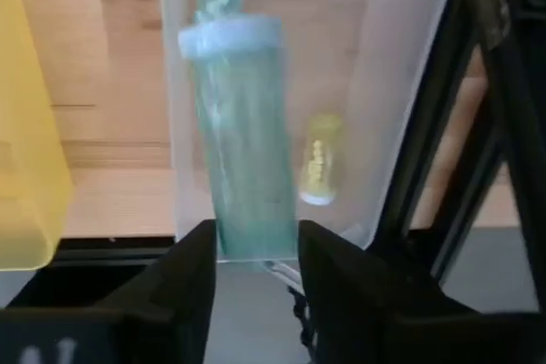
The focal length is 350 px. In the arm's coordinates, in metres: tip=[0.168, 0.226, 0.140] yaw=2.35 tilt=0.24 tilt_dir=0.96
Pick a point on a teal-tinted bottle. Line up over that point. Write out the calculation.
Teal-tinted bottle: pixel (245, 140)
Going straight down, the gripper lands at: (234, 75)
Gap right in the image ≈ -0.007 m (measured parallel to the ground, though from here the point appears right of the landing spot)
Gap up in the image ≈ 0.035 m (measured parallel to the ground, though from here the point appears below the landing spot)
Image right, in the arm's axes = (cos(yaw), sin(yaw)) = (cos(2.35), sin(2.35)) = (-0.703, 0.711)
Image up, in the arm's axes = (-sin(yaw), cos(yaw)) = (-0.711, -0.703)
Move = gap right × image right + gap up × image up = -0.007 × (-0.703, 0.711) + 0.035 × (-0.711, -0.703) = (-0.020, -0.030) m
Goal = tip + move = (0.168, 0.226) + (-0.020, -0.030) = (0.148, 0.196) m
Length of the move = √((-0.020)² + (-0.030)²) = 0.036 m
Lined up already (within 0.02 m)? 0.036 ≥ 0.02, so no
